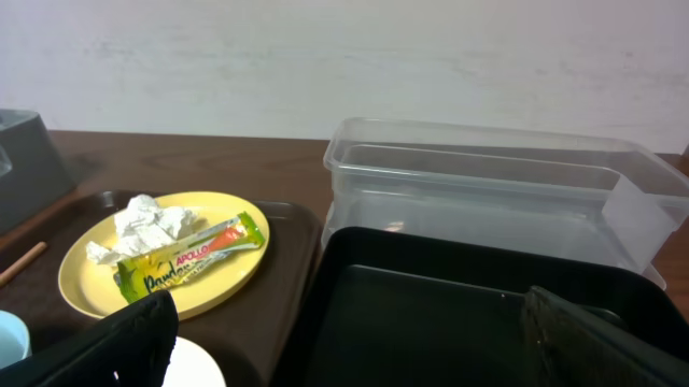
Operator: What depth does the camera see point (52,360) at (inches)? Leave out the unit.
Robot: 2.4
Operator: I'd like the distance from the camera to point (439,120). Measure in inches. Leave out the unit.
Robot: 23.0
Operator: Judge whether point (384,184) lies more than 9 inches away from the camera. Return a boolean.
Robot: True
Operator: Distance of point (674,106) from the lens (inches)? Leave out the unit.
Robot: 21.8
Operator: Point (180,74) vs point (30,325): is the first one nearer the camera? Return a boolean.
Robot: False
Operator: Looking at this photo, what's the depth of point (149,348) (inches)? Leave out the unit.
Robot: 3.3
